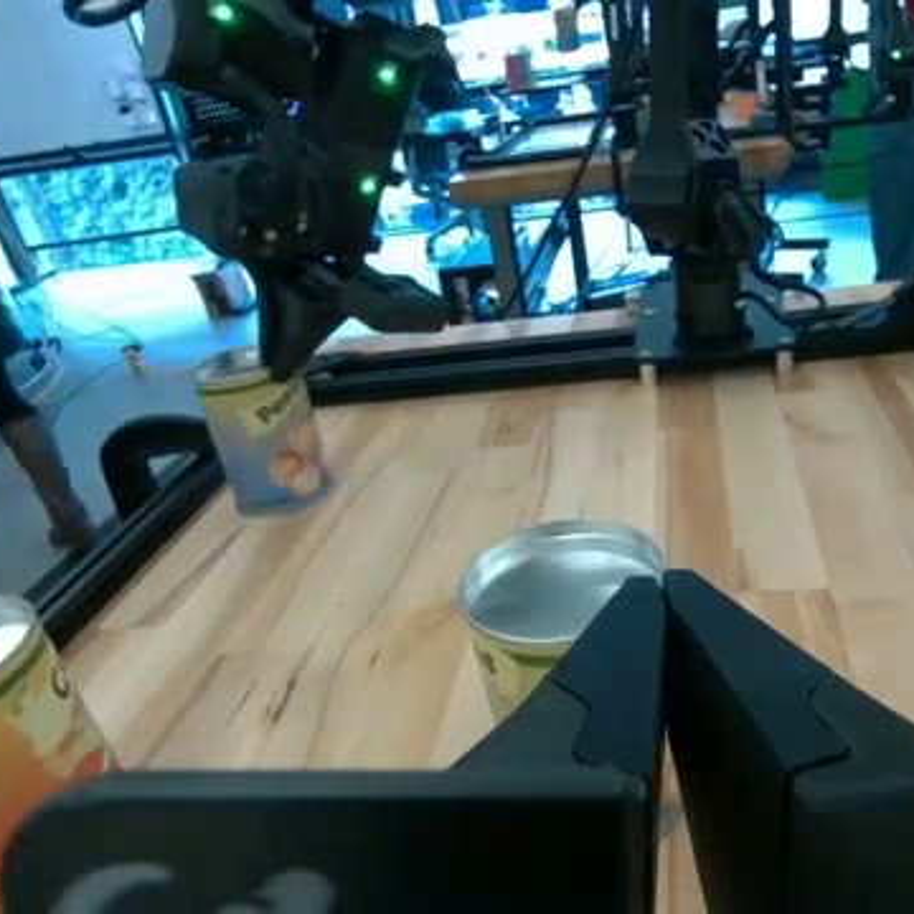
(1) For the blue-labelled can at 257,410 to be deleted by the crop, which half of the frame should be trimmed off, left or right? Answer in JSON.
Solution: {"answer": "left"}
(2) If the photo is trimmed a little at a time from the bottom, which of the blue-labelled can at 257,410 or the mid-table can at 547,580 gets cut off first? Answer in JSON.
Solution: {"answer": "the mid-table can"}
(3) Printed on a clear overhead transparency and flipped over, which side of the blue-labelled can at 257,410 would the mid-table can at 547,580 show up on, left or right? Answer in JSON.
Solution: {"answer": "left"}
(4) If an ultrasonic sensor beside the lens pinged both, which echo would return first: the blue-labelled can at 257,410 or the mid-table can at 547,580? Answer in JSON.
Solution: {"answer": "the mid-table can"}
